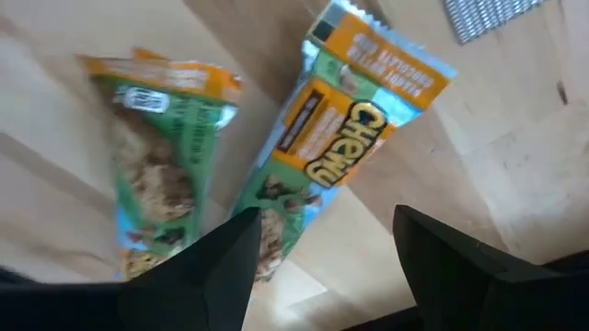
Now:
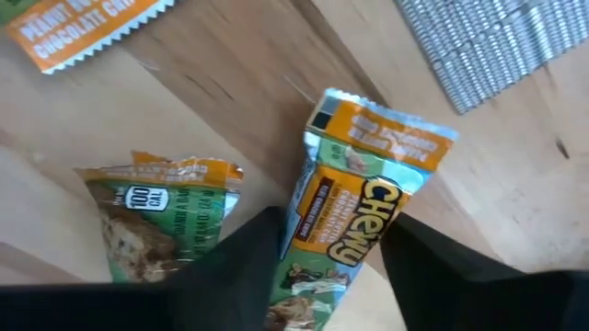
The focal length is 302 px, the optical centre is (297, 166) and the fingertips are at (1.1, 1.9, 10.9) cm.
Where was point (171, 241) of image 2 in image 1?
[169, 146]
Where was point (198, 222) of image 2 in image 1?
[195, 130]
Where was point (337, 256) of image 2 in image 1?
[313, 174]
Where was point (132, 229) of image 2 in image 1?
[133, 129]
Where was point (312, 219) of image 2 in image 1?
[295, 131]
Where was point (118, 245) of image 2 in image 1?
[119, 145]
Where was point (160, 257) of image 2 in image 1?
[159, 161]
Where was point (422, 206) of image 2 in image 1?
[414, 141]
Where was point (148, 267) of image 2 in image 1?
[147, 169]
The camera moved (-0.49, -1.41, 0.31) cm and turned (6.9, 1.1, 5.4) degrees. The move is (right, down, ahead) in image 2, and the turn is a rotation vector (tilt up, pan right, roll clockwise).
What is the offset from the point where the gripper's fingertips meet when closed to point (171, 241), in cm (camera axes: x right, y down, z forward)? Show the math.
Match in image 1: (169, 146)
Lens distortion: small
Without the rotation = (169, 146) rotated by (-6.9, -1.1, -5.4) degrees = (162, 195)
Parallax in y = 195 − 241 = -46 px
Pixels from centre = 195 − 166 = 29 px
Depth = (focal length × move down − pixels from centre × move ahead) / parallax = (302 × (-1.41) − 29 × 0.31) / (-46) = (-425.82 − 8.99) / (-46) = -434.81 / (-46) = 9.5 cm
Right of the camera = (x − centre x) × depth / focal length = (171 − 297) × 9.5 / 302 = -4.0 cm
Down from the camera = (y − centre y) × depth / focal length = (241 − 166) × 9.5 / 302 = 2.4 cm
From the fingertips = (right, down, depth) − fingertips = (-4.0, 2.4, 9.5) − (1.1, 1.9, 10.9) = (-5.1, 0.5, -1.4) cm
Between the fingers? no
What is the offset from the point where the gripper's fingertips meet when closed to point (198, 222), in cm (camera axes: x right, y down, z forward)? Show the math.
Match in image 1: (195, 130)
Lens distortion: small
Without the rotation = (195, 130) rotated by (-6.9, -1.1, -5.4) degrees = (188, 176)
Parallax in y = 176 − 222 = -46 px
Pixels from centre = 176 − 166 = 10 px
Depth = (focal length × move down − pixels from centre × move ahead) / parallax = (302 × (-1.41) − 10 × 0.31) / (-46) = (-425.82 − 3.1) / (-46) = -428.92 / (-46) = 9.3 cm
Right of the camera = (x − centre x) × depth / focal length = (198 − 297) × 9.3 / 302 = -3.0 cm
Down from the camera = (y − centre y) × depth / focal length = (222 − 166) × 9.3 / 302 = 1.7 cm
From the fingertips = (right, down, depth) − fingertips = (-3.0, 1.7, 9.3) − (1.1, 1.9, 10.9) = (-4.1, -0.2, -1.6) cm
Between the fingers? maybe
